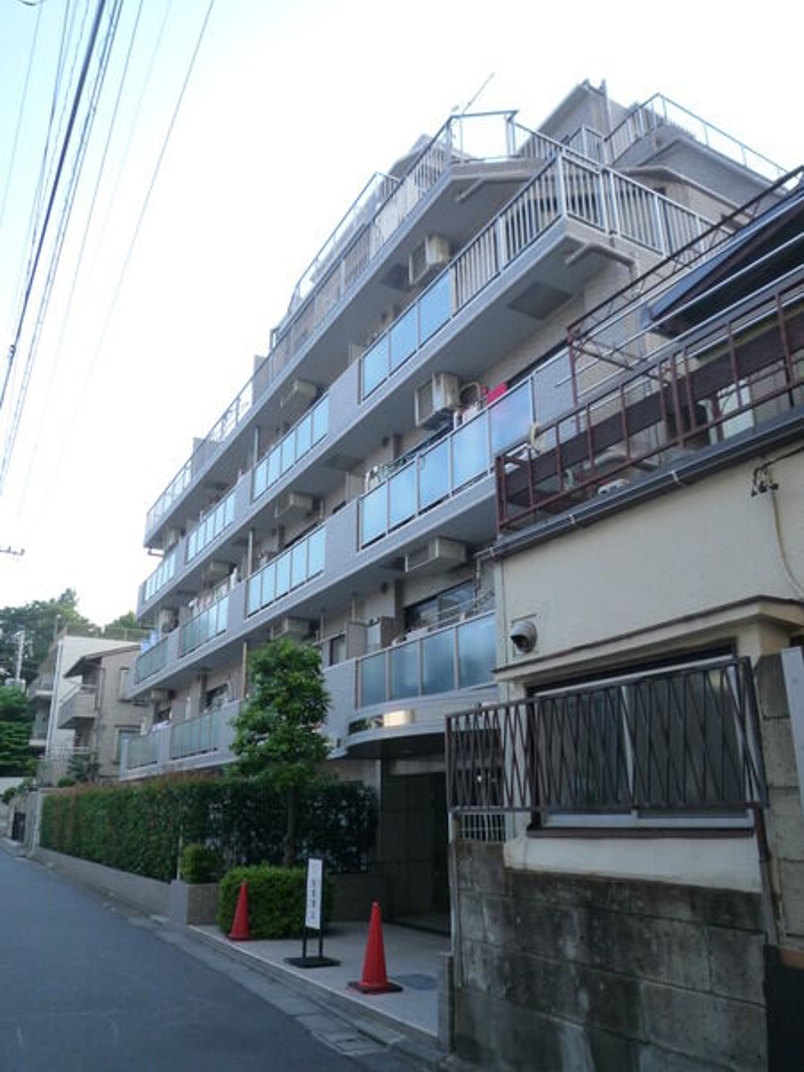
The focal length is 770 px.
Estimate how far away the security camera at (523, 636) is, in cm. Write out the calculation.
Edge pixels: (524, 618), (524, 654)
True size ~ 24.0 cm
Apparent size = 654 - 618 = 36 px
Distance from the camera = focal length * true size / apparent size = 770 * 24.0 / 36 = 513.3 cm
